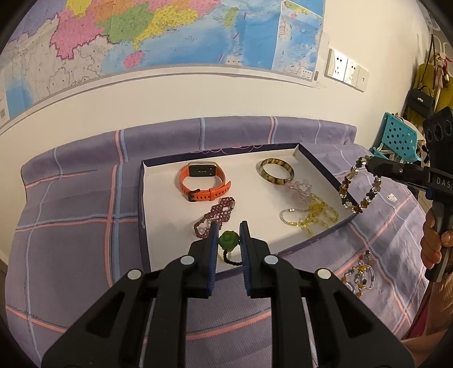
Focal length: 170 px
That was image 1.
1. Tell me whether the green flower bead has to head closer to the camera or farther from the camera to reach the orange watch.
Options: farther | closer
farther
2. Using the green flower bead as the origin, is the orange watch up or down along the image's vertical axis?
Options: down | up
up
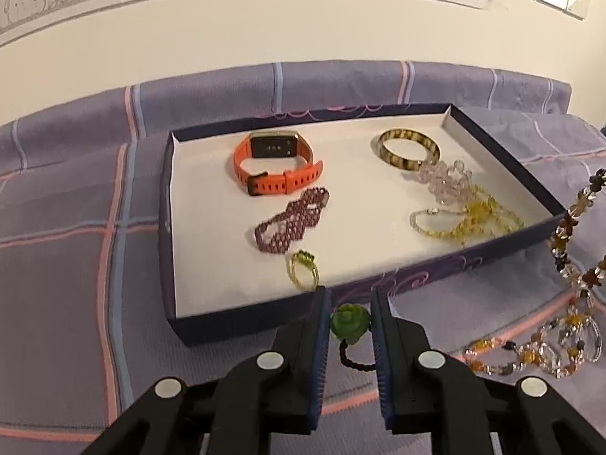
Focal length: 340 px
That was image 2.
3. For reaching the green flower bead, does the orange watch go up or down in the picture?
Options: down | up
down
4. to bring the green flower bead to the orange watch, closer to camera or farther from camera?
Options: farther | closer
farther
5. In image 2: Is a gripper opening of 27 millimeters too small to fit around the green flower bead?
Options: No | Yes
No
